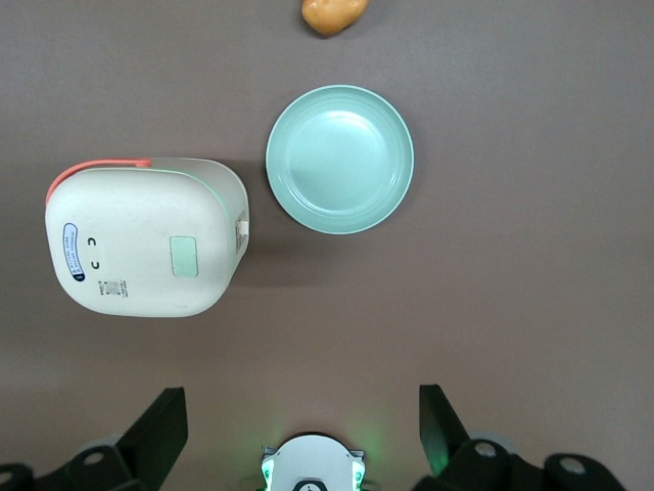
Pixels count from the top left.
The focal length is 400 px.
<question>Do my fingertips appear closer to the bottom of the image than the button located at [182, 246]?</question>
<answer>yes</answer>
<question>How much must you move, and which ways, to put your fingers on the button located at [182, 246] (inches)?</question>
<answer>left: 6 inches, up: 1 inch and forward: 10 inches</answer>
